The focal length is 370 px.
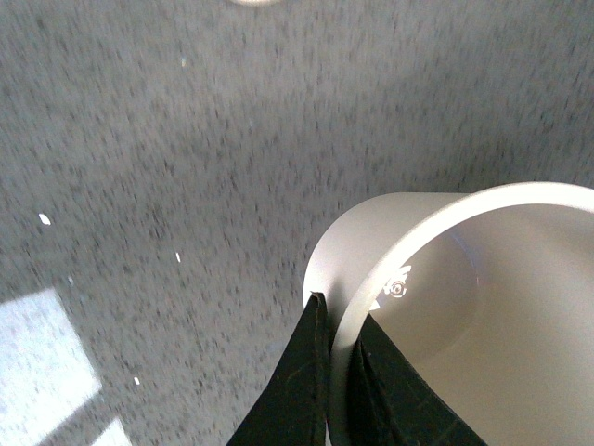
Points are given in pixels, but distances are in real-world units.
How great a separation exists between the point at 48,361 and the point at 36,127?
13.0 cm

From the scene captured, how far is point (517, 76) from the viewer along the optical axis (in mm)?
217

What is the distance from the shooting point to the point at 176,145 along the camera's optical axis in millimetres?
209

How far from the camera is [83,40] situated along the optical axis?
8.31 inches

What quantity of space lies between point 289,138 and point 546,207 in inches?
5.84

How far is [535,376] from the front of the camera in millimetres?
128

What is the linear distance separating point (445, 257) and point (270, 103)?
0.415 ft

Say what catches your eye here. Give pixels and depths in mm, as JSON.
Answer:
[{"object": "mug", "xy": [446, 308], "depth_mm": 166}]

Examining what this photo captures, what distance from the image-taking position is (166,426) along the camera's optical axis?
20.1cm

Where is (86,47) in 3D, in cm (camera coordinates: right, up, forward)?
(-12.1, 10.4, 21.1)

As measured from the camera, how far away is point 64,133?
0.21m

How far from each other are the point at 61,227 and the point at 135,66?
100 millimetres

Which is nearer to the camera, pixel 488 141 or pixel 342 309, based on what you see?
pixel 342 309

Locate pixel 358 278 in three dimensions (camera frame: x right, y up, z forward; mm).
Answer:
(14, -11, 82)

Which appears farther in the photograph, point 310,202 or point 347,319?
point 310,202

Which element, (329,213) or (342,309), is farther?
(329,213)

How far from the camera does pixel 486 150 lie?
214 mm

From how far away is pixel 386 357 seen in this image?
7.4 centimetres
